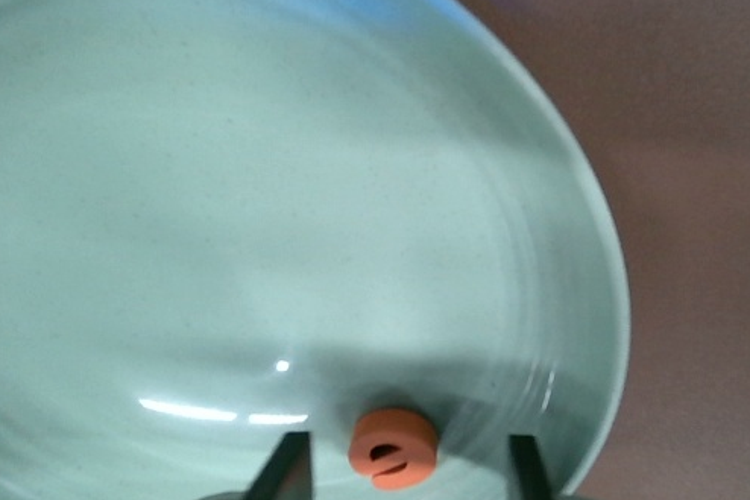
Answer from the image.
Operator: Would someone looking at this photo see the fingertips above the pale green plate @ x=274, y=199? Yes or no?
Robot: no
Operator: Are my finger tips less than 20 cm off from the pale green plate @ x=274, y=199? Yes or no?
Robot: yes
